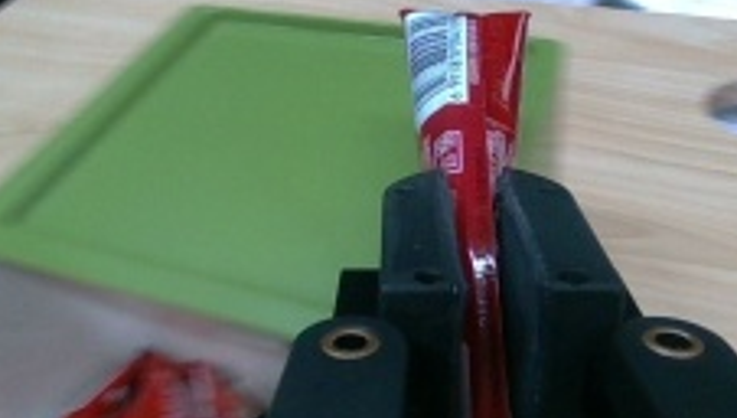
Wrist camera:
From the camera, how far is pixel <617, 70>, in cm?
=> 39.8 centimetres.
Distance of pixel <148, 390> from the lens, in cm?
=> 22.3 centimetres.
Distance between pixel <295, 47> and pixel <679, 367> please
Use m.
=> 0.194 metres.
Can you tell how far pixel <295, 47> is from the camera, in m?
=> 0.238 metres.
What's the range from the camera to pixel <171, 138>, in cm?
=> 21.1 centimetres.
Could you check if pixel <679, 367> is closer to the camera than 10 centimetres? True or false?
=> True.
